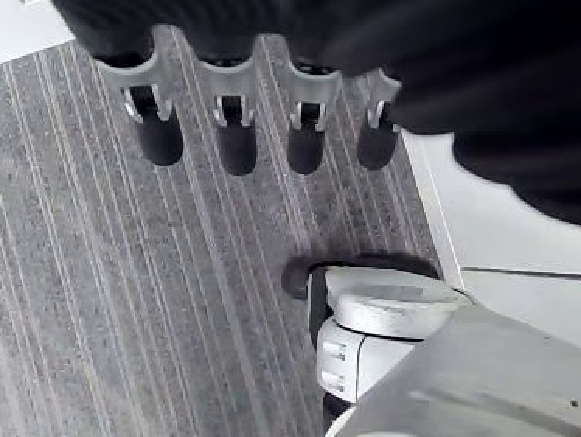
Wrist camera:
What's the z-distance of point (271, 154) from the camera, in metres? 0.597
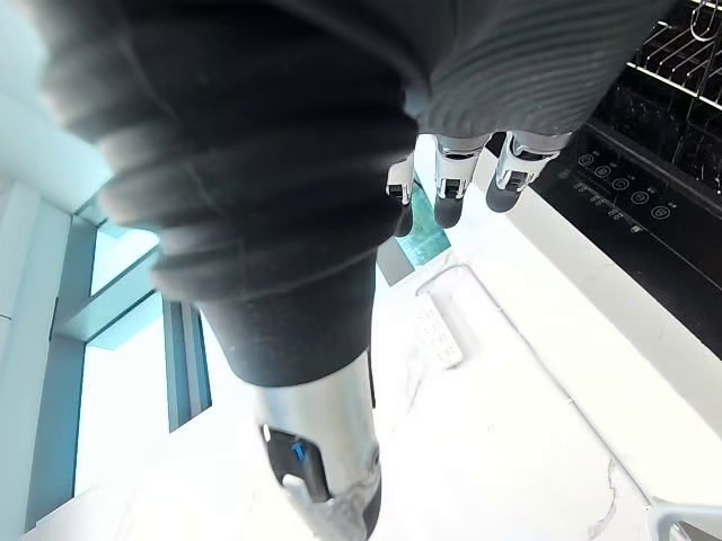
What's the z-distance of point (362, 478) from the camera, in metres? 0.072
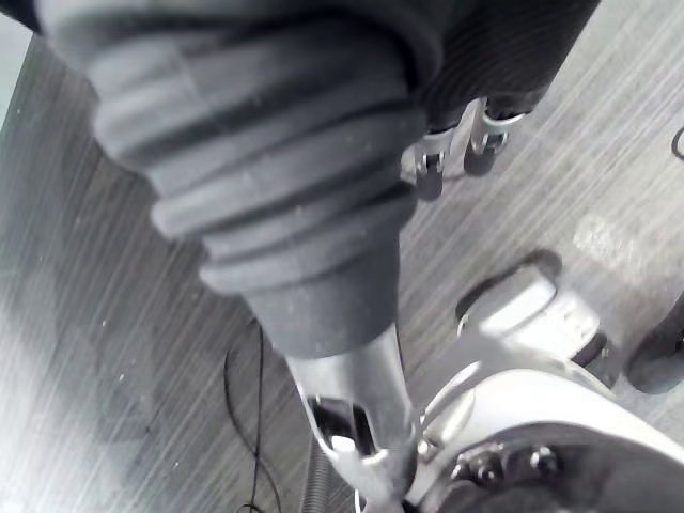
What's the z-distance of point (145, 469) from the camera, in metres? 0.855
